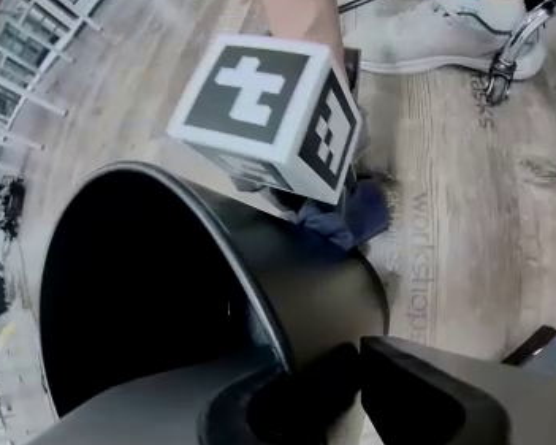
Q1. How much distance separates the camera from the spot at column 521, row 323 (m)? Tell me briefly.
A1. The depth of the spot at column 521, row 323 is 0.176 meters.

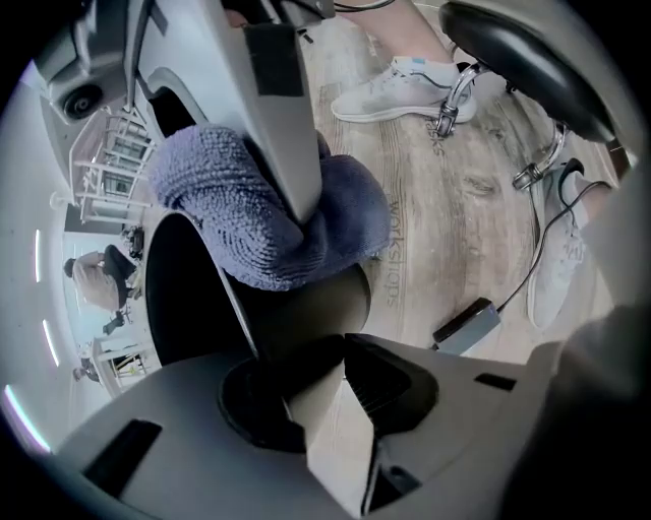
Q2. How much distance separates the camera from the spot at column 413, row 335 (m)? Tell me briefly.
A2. The depth of the spot at column 413, row 335 is 0.242 meters.

